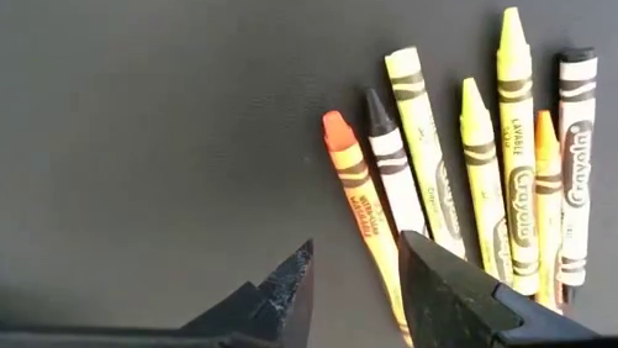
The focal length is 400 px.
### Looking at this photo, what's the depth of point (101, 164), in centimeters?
I'd say 10.5 cm.

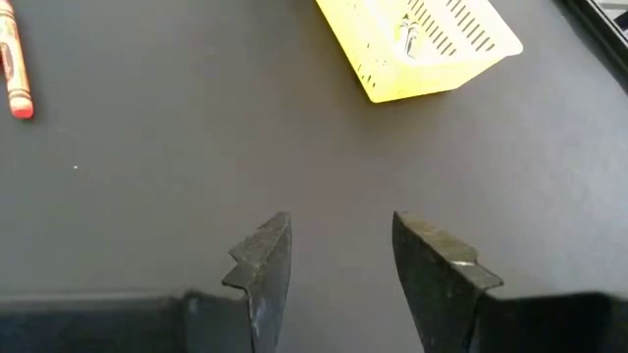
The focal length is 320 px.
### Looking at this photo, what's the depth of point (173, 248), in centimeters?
I'd say 16.3 cm.

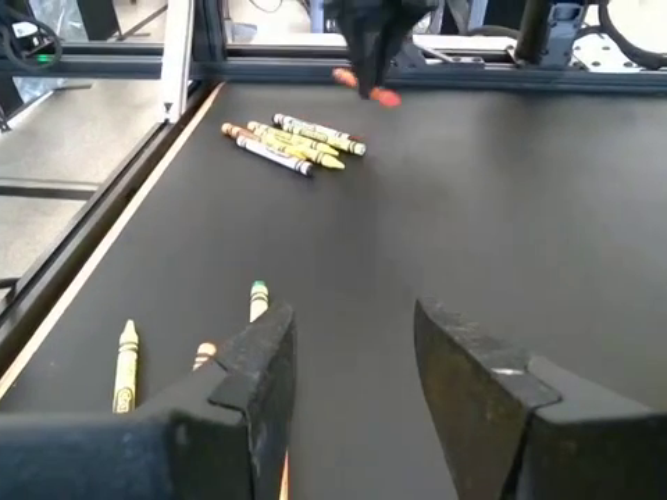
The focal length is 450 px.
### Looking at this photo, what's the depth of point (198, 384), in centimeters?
I'd say 6.5 cm.

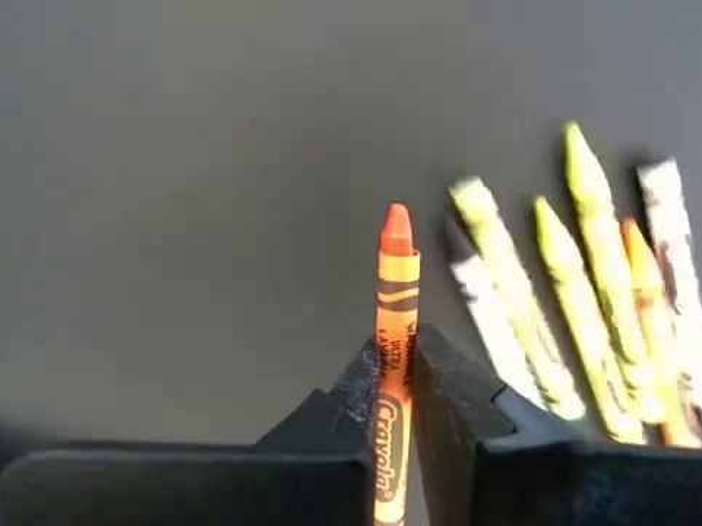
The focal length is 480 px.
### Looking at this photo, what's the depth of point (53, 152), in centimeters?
I'd say 11.4 cm.

